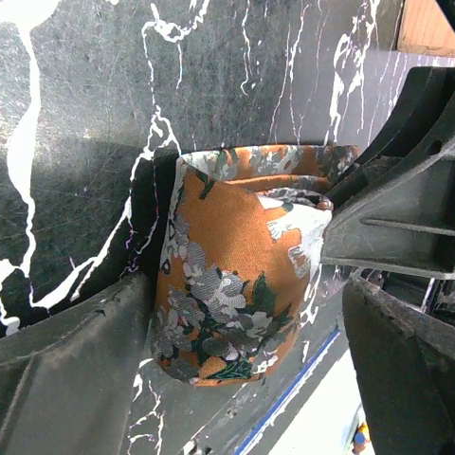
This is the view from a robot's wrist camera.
Edge to edge, the fabric @ column 250, row 208 spans 5.2 cm.
